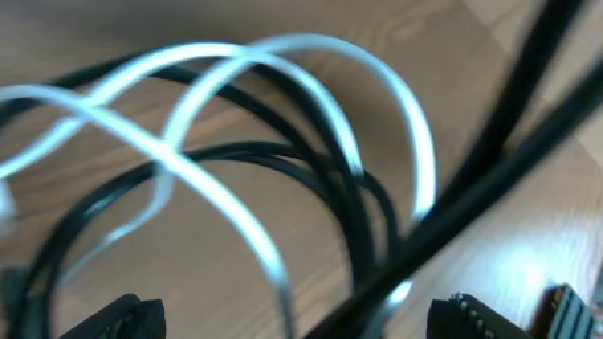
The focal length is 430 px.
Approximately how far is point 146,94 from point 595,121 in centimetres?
77.7

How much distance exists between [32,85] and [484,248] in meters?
0.509

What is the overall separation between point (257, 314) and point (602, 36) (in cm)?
72.1

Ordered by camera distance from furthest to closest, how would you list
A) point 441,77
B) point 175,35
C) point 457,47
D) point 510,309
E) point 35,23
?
point 457,47
point 441,77
point 510,309
point 175,35
point 35,23

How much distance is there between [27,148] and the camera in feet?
1.042

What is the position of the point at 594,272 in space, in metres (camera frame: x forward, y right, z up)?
(0.635, 0.434, -0.152)

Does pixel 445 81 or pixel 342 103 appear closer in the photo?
pixel 342 103

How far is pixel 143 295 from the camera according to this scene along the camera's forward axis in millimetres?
316

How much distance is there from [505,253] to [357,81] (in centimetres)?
29.0

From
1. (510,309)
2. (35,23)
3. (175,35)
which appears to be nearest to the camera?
(35,23)

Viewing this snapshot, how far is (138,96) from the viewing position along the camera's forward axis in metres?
0.383

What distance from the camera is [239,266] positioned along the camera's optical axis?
14.29 inches

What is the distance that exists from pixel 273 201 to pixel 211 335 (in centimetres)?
13.2

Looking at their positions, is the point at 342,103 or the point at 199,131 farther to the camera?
the point at 342,103

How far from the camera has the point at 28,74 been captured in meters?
0.342

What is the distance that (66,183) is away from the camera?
321 millimetres

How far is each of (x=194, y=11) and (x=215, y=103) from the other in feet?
0.388

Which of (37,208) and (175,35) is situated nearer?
(37,208)

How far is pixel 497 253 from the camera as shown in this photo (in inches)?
21.31

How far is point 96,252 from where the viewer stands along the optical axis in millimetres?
311

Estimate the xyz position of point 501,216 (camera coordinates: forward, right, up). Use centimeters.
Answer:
(58.0, 26.9, -6.3)

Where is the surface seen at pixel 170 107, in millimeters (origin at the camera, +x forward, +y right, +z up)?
(395, -121, 57)

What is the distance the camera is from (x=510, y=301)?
20.27 inches
